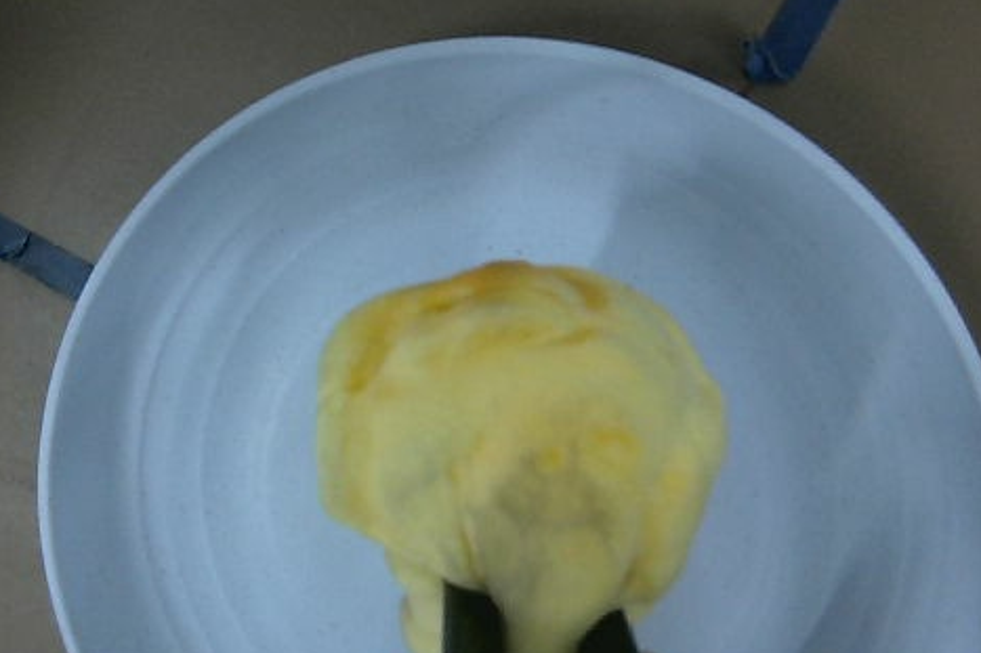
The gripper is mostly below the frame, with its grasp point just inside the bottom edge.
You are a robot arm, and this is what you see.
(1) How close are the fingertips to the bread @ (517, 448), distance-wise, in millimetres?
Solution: 37
